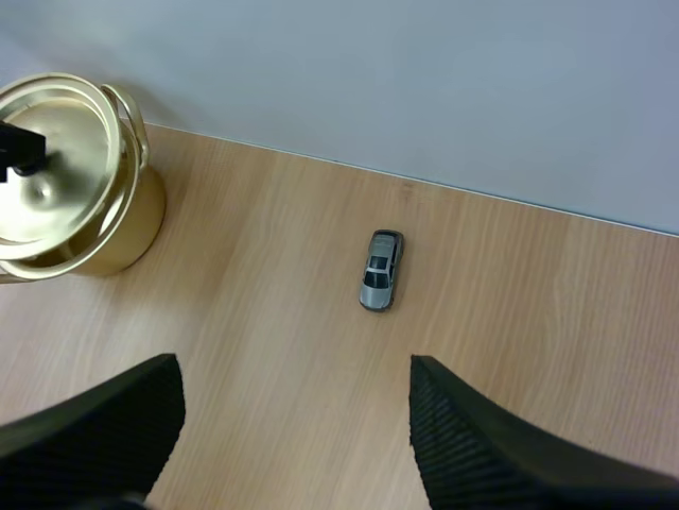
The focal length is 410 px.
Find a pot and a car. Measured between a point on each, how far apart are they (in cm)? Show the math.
Pot: pixel (101, 228), depth ≈ 33.5 cm
Car: pixel (380, 271), depth ≈ 32.0 cm
Offset in the image plane ≈ 23.0 cm
Depth offset = 33.5 − 32.0 = 1.5 cm
Total distance = √(offset in the image plane² + depth offset²) = √(23.0² + 1.5²) = 23.0 cm
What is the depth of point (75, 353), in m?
0.398
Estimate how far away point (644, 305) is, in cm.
28.5
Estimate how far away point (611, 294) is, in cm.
29.2
